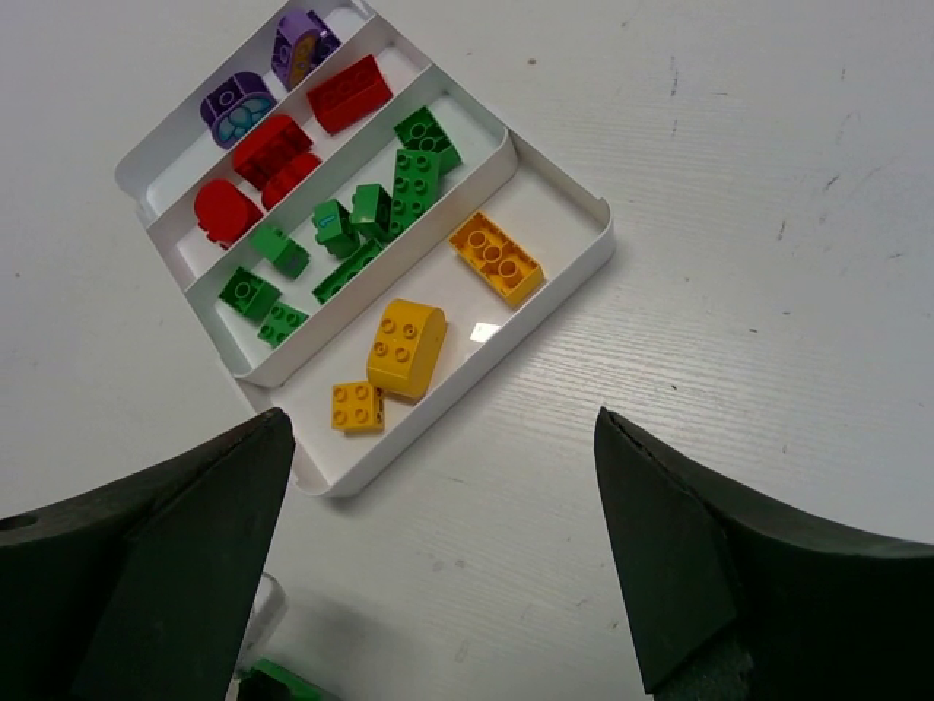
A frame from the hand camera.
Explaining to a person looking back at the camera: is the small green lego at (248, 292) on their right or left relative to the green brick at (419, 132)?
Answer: Right.
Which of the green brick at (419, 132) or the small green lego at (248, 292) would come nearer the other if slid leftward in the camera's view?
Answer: The green brick.
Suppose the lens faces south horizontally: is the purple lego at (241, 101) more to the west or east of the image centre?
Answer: East.
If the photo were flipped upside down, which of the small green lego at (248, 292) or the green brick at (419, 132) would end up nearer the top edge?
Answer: The small green lego.
